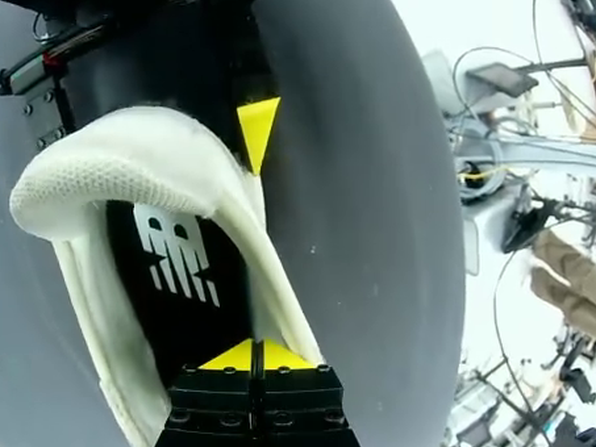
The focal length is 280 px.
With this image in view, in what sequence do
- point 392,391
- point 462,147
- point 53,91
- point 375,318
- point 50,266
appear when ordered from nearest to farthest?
point 53,91 → point 50,266 → point 375,318 → point 392,391 → point 462,147

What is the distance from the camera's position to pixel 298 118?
160 millimetres

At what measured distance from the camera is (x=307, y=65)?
0.156 meters

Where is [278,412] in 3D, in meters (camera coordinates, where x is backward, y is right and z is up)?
(-0.068, -0.004, -0.055)

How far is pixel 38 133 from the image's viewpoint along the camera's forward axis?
8.5 cm

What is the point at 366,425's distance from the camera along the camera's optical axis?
228 millimetres

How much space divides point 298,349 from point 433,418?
316 millimetres

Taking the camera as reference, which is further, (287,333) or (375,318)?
(375,318)

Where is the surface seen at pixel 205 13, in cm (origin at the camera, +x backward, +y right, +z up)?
(-13.2, -5.3, 13.5)

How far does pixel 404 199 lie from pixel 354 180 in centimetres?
4.3

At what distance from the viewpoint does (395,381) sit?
0.223 meters

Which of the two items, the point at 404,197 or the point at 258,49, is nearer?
the point at 258,49

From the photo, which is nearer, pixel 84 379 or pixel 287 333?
pixel 287 333

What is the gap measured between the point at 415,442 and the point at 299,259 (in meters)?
0.337

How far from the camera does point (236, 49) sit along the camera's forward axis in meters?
0.102

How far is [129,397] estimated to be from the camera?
7.0 cm

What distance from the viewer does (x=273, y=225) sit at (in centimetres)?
16.7

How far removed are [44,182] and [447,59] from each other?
0.950m

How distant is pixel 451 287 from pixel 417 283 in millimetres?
46

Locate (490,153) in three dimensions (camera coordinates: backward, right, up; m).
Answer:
(-0.763, 0.664, 0.243)

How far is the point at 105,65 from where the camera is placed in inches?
4.76

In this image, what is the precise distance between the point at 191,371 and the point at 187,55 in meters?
0.165

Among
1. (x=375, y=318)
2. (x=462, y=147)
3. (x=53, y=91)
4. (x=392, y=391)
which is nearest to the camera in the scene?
(x=53, y=91)
